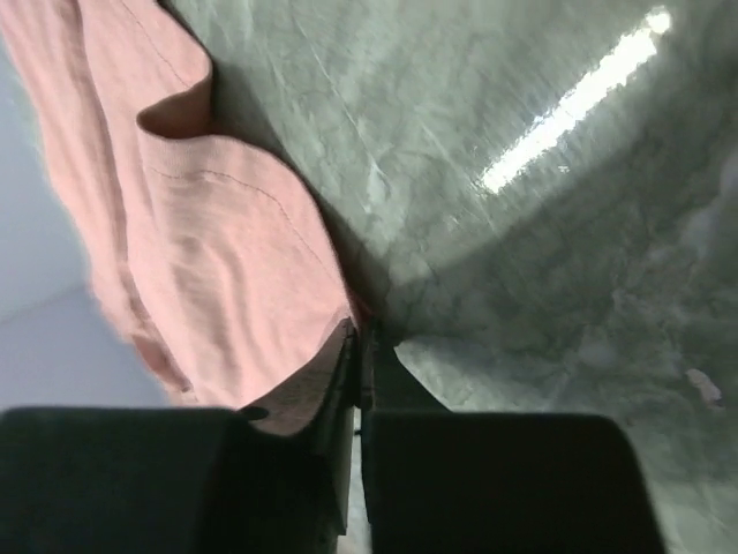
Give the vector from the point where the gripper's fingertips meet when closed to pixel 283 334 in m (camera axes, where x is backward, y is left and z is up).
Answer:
(-0.054, 0.037, -0.008)

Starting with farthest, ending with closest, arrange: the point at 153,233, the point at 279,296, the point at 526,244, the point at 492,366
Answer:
the point at 153,233, the point at 279,296, the point at 492,366, the point at 526,244

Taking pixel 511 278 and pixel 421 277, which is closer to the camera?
pixel 511 278

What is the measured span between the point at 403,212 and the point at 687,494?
0.091m

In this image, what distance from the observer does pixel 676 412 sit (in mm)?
90

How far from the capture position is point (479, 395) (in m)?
0.135

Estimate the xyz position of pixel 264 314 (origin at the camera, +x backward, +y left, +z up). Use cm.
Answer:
(-20.6, 5.2, -1.8)

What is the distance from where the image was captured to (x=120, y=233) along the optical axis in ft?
1.100

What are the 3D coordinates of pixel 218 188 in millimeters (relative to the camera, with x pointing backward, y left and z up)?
(-158, 56, 30)

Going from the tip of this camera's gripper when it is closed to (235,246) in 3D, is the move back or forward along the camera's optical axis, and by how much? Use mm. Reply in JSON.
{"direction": "forward", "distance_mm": 37}

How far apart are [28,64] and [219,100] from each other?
20.2 cm

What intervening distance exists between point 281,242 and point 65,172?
277 millimetres

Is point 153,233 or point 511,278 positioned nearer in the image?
point 511,278

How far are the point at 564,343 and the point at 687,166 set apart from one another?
47 millimetres

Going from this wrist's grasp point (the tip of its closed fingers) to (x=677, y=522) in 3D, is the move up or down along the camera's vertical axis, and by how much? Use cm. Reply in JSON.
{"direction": "down", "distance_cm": 4.0}

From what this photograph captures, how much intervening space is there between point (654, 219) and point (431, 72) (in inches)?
1.95

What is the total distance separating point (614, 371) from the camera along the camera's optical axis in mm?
96

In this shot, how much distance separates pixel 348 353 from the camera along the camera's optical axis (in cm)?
11.3

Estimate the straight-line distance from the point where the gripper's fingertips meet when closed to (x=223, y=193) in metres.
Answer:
0.070

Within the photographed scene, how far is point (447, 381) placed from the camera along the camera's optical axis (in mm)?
143

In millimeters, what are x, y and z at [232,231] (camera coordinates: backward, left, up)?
(-179, 58, 17)

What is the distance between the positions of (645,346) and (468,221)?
0.144 feet

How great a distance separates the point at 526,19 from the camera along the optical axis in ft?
0.238

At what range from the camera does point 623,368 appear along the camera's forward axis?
94 mm

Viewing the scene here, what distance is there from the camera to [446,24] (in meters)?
0.083

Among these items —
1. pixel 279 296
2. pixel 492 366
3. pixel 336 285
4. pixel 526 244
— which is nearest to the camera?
pixel 526 244

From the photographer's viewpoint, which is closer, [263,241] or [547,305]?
[547,305]
